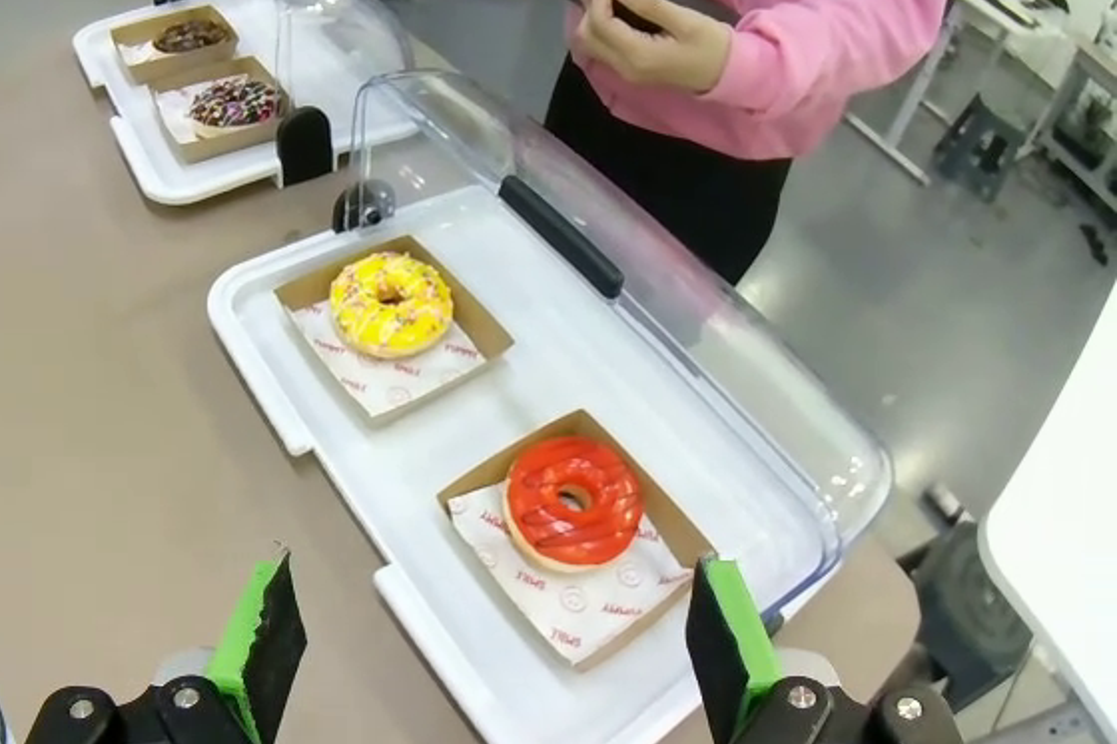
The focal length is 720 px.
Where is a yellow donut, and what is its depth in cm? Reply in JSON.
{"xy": [391, 302], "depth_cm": 56.8}
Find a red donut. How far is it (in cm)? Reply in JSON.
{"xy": [573, 499], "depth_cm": 47.0}
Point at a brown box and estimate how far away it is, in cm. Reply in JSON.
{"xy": [134, 32], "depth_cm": 78.7}
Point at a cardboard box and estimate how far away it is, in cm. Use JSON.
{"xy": [308, 290], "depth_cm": 55.6}
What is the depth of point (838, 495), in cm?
32.0
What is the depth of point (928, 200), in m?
2.685
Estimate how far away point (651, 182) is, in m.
0.894
